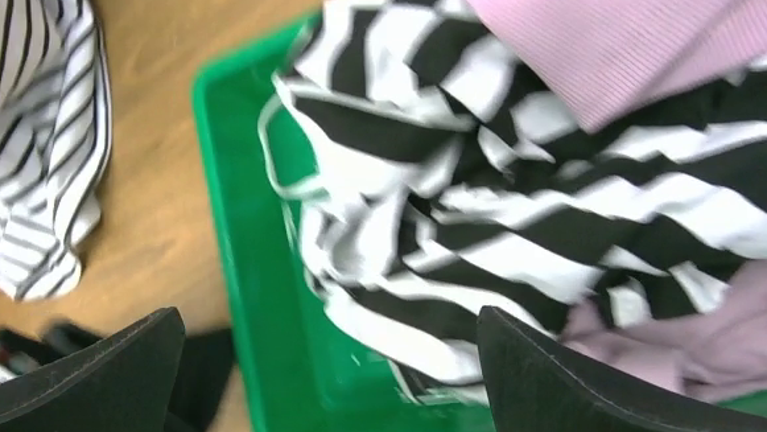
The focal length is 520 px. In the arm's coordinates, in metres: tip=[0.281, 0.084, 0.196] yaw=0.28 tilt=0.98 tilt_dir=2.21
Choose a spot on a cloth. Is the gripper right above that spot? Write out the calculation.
Cloth: pixel (15, 68)
Spot straight below the gripper: (481, 288)
Gap right in the picture ≈ -0.320 m
Gap up in the picture ≈ 0.164 m
Picture right, in the arm's axes = (cos(yaw), sin(yaw)) = (cos(0.28), sin(0.28)) = (0.961, 0.276)
Picture up, in the arm's axes = (-sin(yaw), cos(yaw)) = (-0.276, 0.961)
Move = gap right × picture right + gap up × picture up = -0.320 × (0.961, 0.276) + 0.164 × (-0.276, 0.961) = (-0.353, 0.069) m
Target = tip + move = (0.281, 0.084) + (-0.353, 0.069) = (-0.072, 0.153) m
Distance to move = √((-0.353)² + 0.069²) = 0.360 m
Lined up (within 0.02 m)? 0.360 ≥ 0.02, so no
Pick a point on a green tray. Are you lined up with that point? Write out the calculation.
Green tray: pixel (325, 402)
Spot straight below the gripper: (481, 288)
Gap right in the picture ≈ -0.102 m
Gap up in the picture ≈ -0.077 m
Picture right, in the arm's axes = (cos(yaw), sin(yaw)) = (cos(0.28), sin(0.28)) = (0.961, 0.276)
Picture up, in the arm's axes = (-sin(yaw), cos(yaw)) = (-0.276, 0.961)
Move = gap right × picture right + gap up × picture up = -0.102 × (0.961, 0.276) + (-0.077) × (-0.276, 0.961) = (-0.077, -0.102) m
Target = tip + move = (0.281, 0.084) + (-0.077, -0.102) = (0.204, -0.018) m
Distance to move = √((-0.077)² + (-0.102)²) = 0.128 m
Lined up (within 0.02 m)? 0.128 ≥ 0.02, so no
